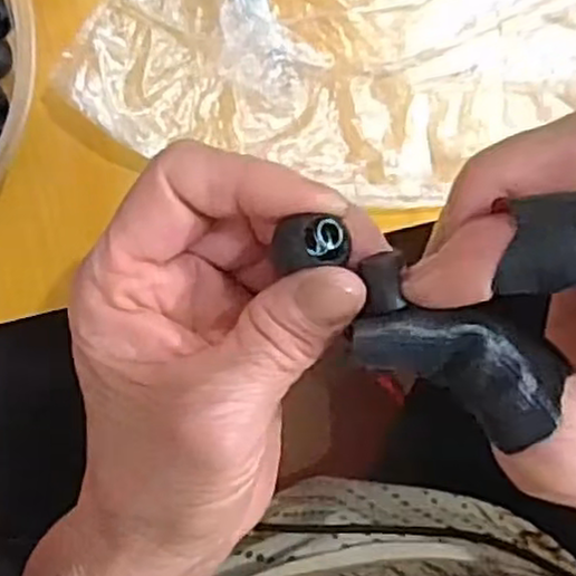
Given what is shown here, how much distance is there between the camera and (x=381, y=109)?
0.31 meters

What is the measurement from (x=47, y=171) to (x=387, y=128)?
5.20 inches

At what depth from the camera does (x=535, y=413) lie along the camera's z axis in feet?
0.60

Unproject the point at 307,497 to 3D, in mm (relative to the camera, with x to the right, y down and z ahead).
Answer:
(8, 101, 376)

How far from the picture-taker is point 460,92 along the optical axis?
311mm

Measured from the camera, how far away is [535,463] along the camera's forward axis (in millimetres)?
185

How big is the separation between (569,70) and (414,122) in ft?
0.19

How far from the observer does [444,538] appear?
1.146 ft

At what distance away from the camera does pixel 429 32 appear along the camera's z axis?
30.8cm

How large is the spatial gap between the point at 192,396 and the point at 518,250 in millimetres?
74

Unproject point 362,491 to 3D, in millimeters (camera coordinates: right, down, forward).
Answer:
(34, 98, 380)

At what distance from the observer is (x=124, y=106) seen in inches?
11.25

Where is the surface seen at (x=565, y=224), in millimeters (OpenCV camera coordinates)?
(51, -11, 162)

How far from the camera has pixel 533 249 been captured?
0.17 m

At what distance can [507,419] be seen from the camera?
18.6 centimetres
